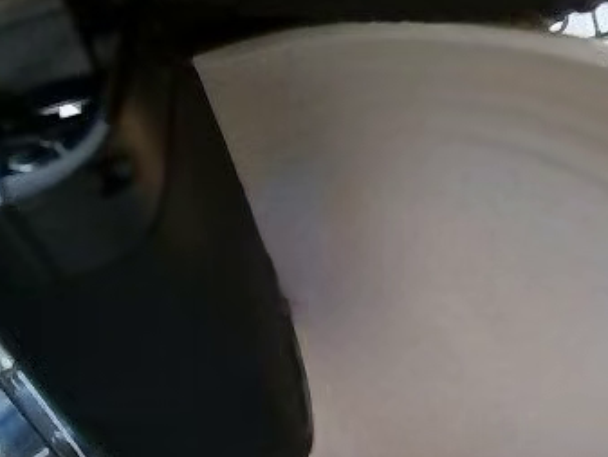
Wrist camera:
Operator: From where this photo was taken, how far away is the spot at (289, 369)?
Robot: 10.3 centimeters.
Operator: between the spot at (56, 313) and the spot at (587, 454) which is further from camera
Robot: The spot at (587, 454).
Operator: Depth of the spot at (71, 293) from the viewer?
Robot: 7.4 centimeters.
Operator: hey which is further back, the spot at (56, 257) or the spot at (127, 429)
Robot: The spot at (127, 429).
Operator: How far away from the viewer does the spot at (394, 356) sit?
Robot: 11.3 centimeters.
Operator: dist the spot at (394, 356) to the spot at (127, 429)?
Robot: 5.5 centimeters.
